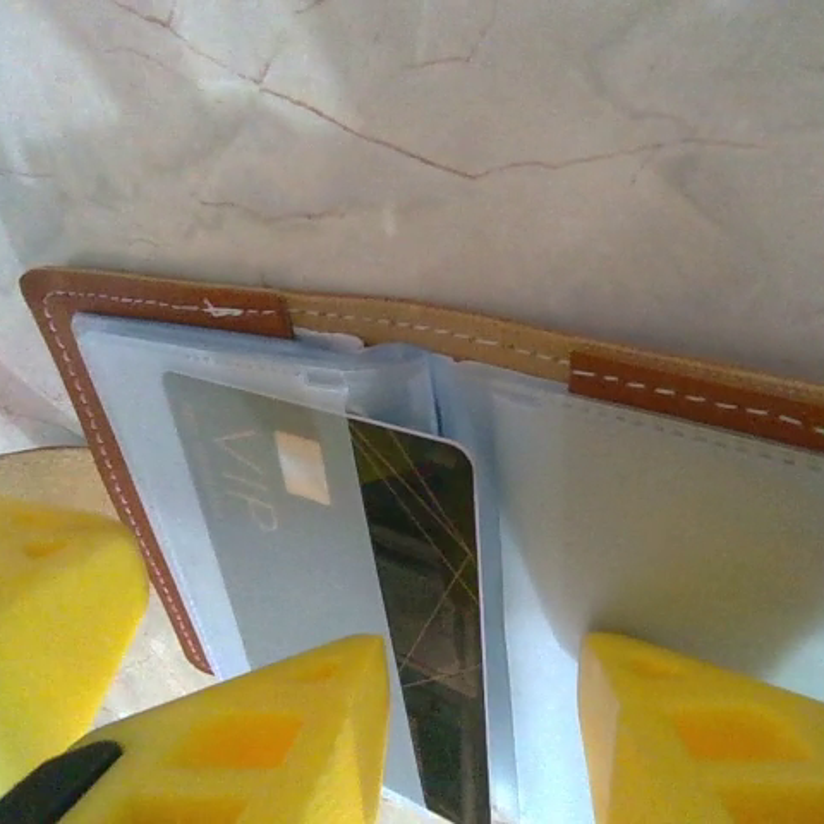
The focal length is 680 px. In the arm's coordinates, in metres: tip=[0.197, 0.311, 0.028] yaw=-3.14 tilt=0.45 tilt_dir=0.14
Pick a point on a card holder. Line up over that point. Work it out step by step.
Card holder: at (136, 309)
Going straight down, the gripper lands at: (498, 640)
Offset right in the image ≈ -0.067 m
Offset up in the image ≈ 0.038 m
Image right, in the arm's axes = (cos(yaw), sin(yaw)) = (cos(-3.14), sin(-3.14)) = (-1.000, -0.002)
Image up, in the arm's axes = (-sin(yaw), cos(yaw)) = (0.002, -1.000)
Move = offset right × image right + offset up × image up = -0.067 × (-1.000, -0.002) + 0.038 × (0.002, -1.000) = (0.067, -0.038) m
Target = tip + move = (0.197, 0.311) + (0.067, -0.038) = (0.264, 0.273) m
Distance to move = √(0.067² + (-0.038)²) = 0.077 m
Lined up to begin with (within 0.02 m)? 0.077 ≥ 0.02, so no
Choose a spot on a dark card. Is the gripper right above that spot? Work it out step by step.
Dark card: at (419, 567)
Going straight down, the gripper lands at: (498, 640)
Offset right in the image ≈ -0.012 m
Offset up in the image ≈ 0.010 m
Image right, in the arm's axes = (cos(yaw), sin(yaw)) = (cos(-3.14), sin(-3.14)) = (-1.000, -0.002)
Image up, in the arm's axes = (-sin(yaw), cos(yaw)) = (0.002, -1.000)
Move = offset right × image right + offset up × image up = -0.012 × (-1.000, -0.002) + 0.010 × (0.002, -1.000) = (0.012, -0.010) m
Target = tip + move = (0.197, 0.311) + (0.012, -0.010) = (0.209, 0.301) m
Distance to move = √(0.012² + (-0.010)²) = 0.016 m
Lined up (within 0.02 m)? 0.016 < 0.02, so yes
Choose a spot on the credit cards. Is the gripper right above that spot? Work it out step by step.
Credit cards: at (282, 498)
Going straight down, the gripper lands at: (498, 640)
Offset right in the image ≈ -0.036 m
Offset up in the image ≈ 0.014 m
Image right, in the arm's axes = (cos(yaw), sin(yaw)) = (cos(-3.14), sin(-3.14)) = (-1.000, -0.002)
Image up, in the arm's axes = (-sin(yaw), cos(yaw)) = (0.002, -1.000)
Move = offset right × image right + offset up × image up = -0.036 × (-1.000, -0.002) + 0.014 × (0.002, -1.000) = (0.036, -0.014) m
Target = tip + move = (0.197, 0.311) + (0.036, -0.014) = (0.233, 0.297) m
Distance to move = √(0.036² + (-0.014)²) = 0.039 m
Lined up (within 0.02 m)? 0.039 ≥ 0.02, so no
